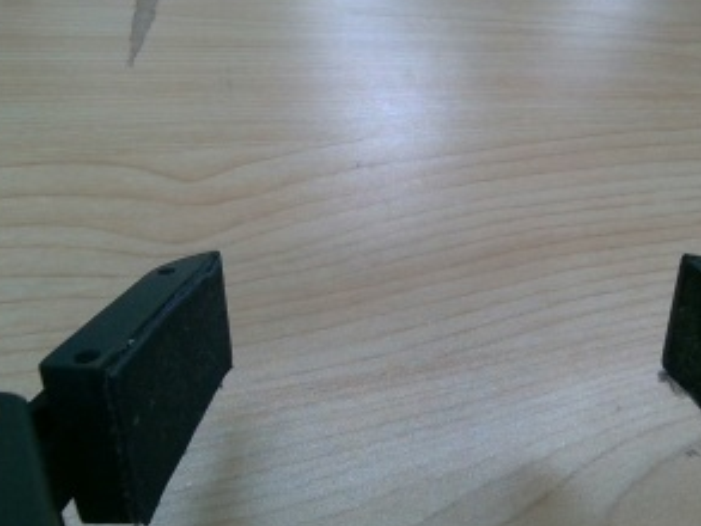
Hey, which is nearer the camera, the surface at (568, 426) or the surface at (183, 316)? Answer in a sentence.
The surface at (183, 316) is in front.
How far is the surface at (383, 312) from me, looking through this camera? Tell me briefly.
Roughly 5.4 inches from the viewpoint.
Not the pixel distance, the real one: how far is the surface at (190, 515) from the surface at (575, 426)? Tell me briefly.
About 3.4 inches apart.
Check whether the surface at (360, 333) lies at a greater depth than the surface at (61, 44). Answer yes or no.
no
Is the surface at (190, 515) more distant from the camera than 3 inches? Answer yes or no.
yes
